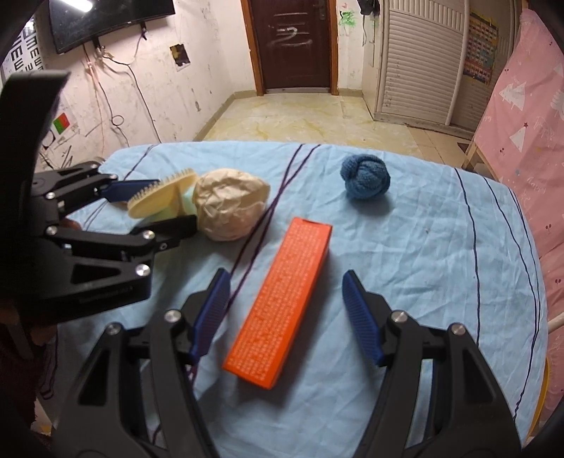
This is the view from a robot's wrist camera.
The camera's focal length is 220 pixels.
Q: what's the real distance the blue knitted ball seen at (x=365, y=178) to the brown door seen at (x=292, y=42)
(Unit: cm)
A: About 233.7 cm.
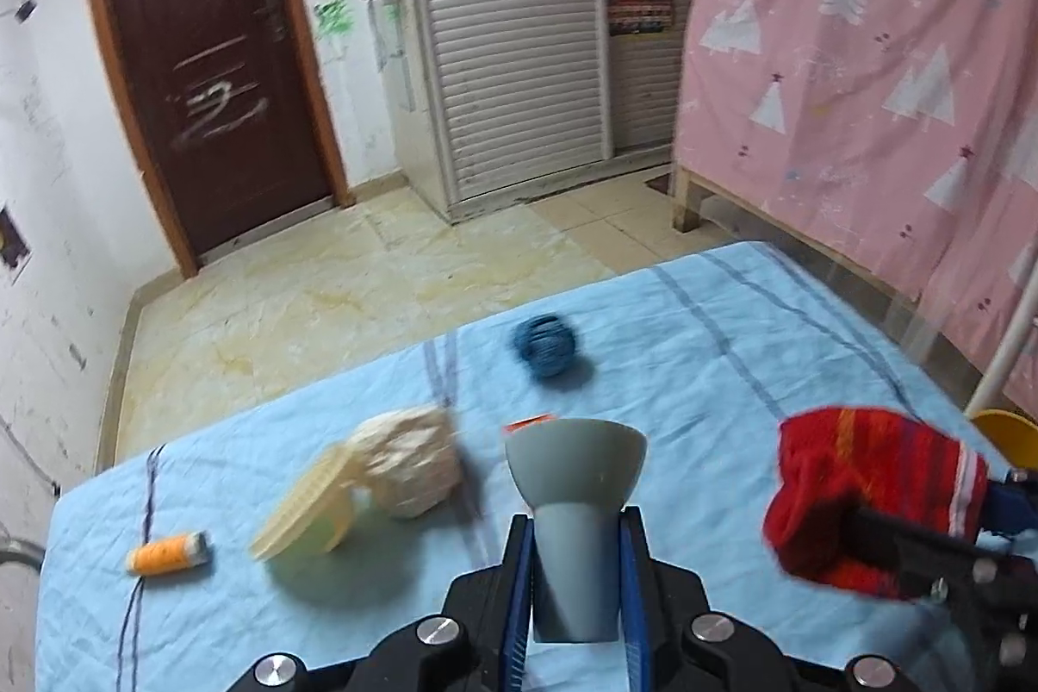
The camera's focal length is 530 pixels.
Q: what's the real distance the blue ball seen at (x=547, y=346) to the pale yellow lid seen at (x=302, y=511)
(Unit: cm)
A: About 15.1 cm.
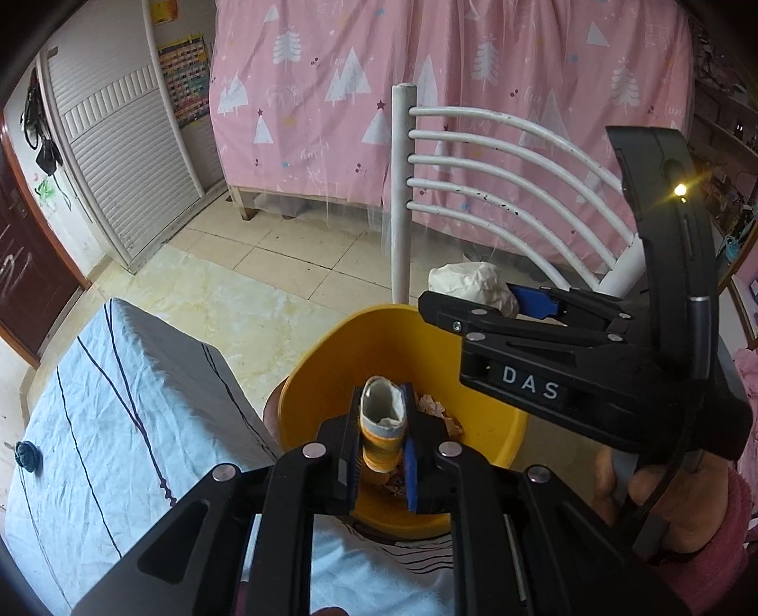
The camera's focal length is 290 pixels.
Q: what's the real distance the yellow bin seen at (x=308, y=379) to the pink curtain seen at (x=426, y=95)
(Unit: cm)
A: About 96.8 cm.
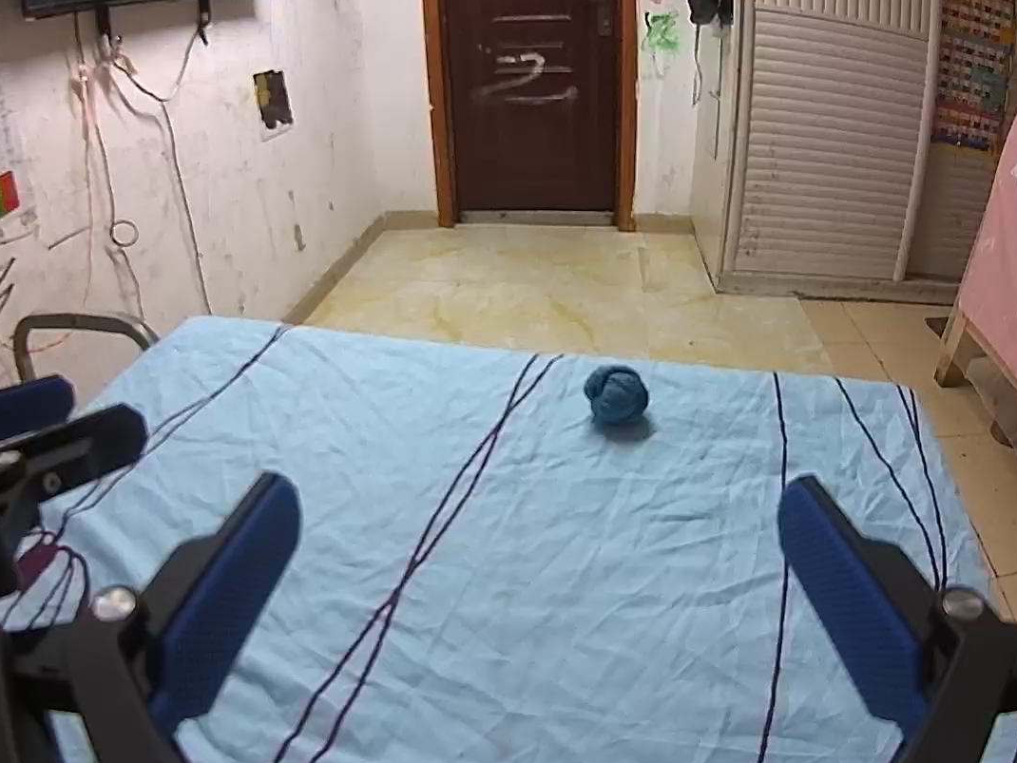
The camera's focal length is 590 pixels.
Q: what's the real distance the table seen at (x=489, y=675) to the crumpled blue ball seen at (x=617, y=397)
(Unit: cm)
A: About 17.0 cm.
